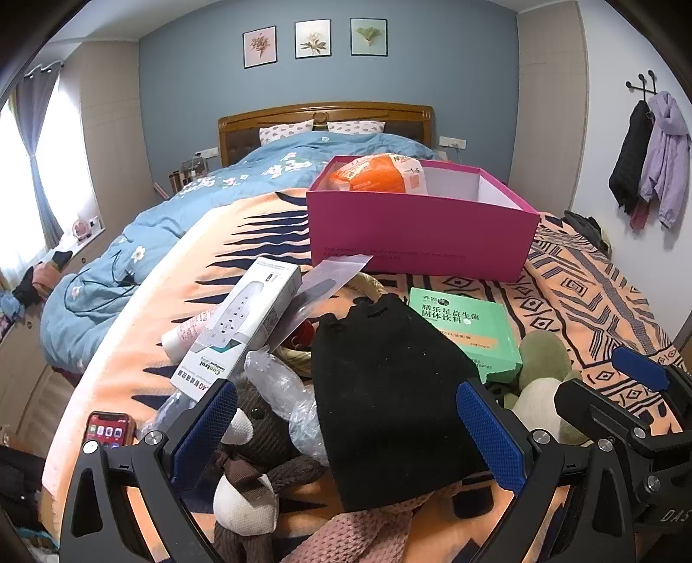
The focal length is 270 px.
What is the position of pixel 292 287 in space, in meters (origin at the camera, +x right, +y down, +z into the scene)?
(-0.049, -0.016, 0.235)

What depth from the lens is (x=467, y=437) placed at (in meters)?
0.119

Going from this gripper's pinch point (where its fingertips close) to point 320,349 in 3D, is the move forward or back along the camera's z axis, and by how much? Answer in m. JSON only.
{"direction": "forward", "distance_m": 0.048}

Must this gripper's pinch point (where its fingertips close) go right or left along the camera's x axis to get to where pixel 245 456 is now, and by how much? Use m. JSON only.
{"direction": "left", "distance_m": 0.063}

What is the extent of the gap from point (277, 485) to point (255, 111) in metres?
2.440

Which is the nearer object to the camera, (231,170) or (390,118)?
(231,170)

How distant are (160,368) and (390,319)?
0.238 meters

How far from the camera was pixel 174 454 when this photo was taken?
0.185 feet

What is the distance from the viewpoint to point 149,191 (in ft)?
6.592

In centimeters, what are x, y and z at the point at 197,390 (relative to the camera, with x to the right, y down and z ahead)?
(-10.6, 6.0, 16.1)

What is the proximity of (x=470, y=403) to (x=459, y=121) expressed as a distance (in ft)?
8.138

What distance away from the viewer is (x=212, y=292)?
12.55 inches

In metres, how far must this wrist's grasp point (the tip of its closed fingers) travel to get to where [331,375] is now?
0.026

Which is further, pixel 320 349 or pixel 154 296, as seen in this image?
pixel 154 296

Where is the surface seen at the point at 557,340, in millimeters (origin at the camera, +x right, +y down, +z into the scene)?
(180, 29, 176)

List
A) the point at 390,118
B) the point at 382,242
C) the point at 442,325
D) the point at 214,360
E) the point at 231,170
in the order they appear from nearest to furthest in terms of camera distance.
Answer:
the point at 214,360 < the point at 442,325 < the point at 382,242 < the point at 231,170 < the point at 390,118

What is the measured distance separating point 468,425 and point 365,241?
10.05 inches

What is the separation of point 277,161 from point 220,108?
1.172 meters

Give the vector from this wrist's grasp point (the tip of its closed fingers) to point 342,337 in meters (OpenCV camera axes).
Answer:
(-0.004, -0.011, 0.069)

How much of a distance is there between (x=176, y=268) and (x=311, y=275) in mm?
258

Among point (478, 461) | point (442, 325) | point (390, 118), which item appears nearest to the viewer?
point (478, 461)

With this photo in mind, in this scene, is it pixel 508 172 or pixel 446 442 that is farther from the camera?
pixel 508 172

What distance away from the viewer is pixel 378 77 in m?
1.555

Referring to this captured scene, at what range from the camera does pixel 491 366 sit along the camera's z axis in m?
0.185

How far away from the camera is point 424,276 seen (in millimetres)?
335

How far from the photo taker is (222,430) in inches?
3.47

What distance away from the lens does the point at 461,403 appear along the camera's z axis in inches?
4.07
